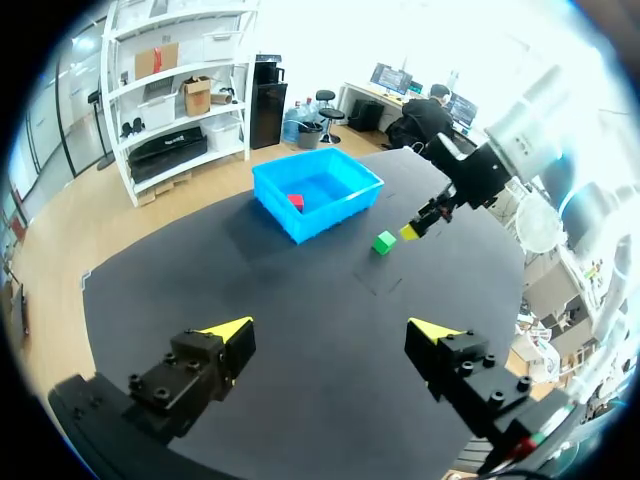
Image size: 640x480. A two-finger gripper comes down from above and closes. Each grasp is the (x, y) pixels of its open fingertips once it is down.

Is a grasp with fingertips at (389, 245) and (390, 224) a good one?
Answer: No

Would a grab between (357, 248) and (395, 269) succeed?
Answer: No

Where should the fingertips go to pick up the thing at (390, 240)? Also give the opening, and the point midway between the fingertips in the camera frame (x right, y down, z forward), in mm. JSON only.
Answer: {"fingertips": [[367, 234], [396, 259]], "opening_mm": 75, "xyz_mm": [101, 4, 398]}

